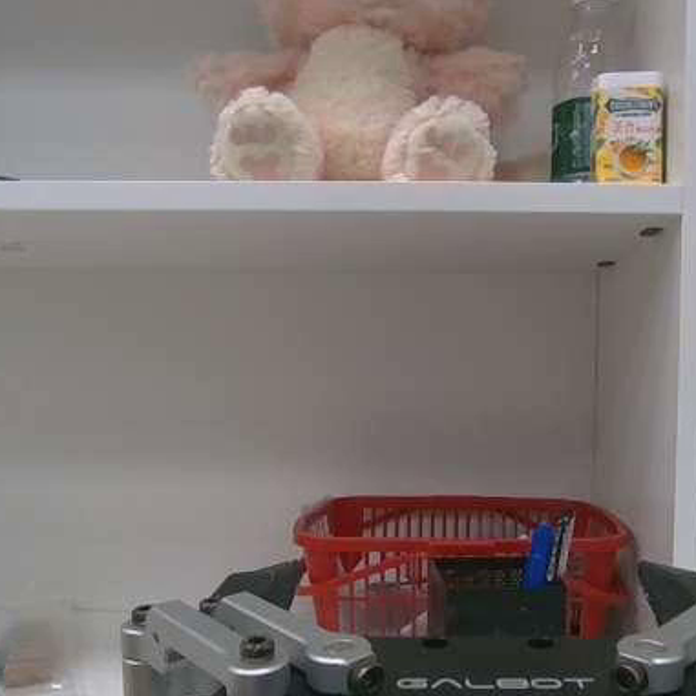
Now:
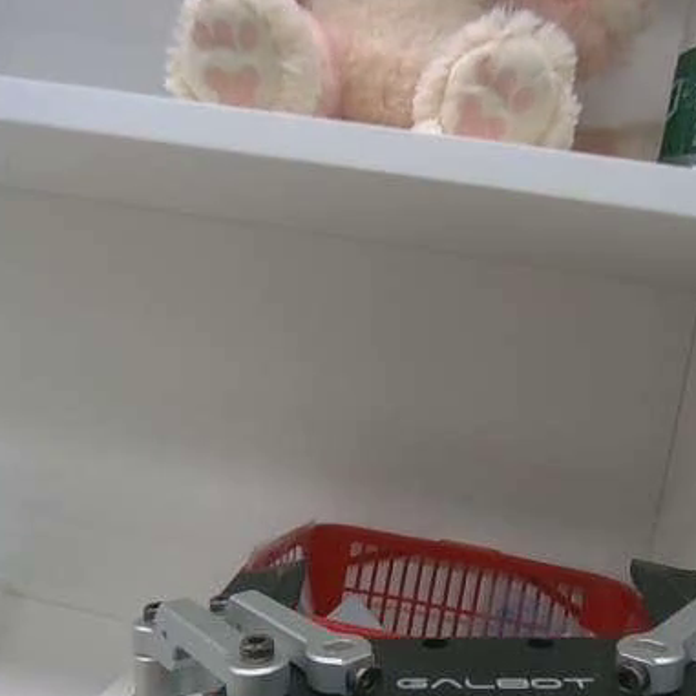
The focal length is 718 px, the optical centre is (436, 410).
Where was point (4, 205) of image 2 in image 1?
[30, 284]
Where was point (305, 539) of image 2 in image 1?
[328, 510]
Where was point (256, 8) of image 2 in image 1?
[274, 114]
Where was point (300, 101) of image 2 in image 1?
[306, 172]
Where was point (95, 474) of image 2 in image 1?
[138, 494]
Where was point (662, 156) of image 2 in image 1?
[553, 176]
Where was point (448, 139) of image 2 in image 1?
[418, 184]
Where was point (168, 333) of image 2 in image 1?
[186, 367]
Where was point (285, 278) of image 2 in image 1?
[277, 309]
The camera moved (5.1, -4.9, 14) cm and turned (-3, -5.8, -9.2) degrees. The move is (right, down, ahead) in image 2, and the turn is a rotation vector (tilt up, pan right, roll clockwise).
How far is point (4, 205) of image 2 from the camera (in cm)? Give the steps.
Match in image 1: (30, 284)
Lens distortion: small
With the camera's turn undone = (30, 284) rotated by (3, 5.8, 9.2) degrees = (143, 196)
Shift in x = 143 - 4 = 139 px
Pixels from centre = 143 - 436 = -293 px
Depth = (focal length × move right - pixels from centre × move ahead) / shift = (718 × 5.1 - (-293) × 14) / 139 = (3661.8 - (-4102)) / 139 = 7763.8 / 139 = 55.9 cm
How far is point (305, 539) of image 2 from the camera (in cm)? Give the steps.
Match in image 1: (328, 510)
Lens distortion: small
With the camera's turn undone = (328, 510) rotated by (3, 5.8, 9.2) degrees = (390, 459)
Shift in x = 390 - 305 = 85 px
Pixels from centre = 390 - 436 = -46 px
Depth = (focal length × move right - pixels from centre × move ahead) / shift = (718 × 5.1 - (-46) × 14) / 85 = (3661.8 - (-644)) / 85 = 4305.8 / 85 = 50.7 cm
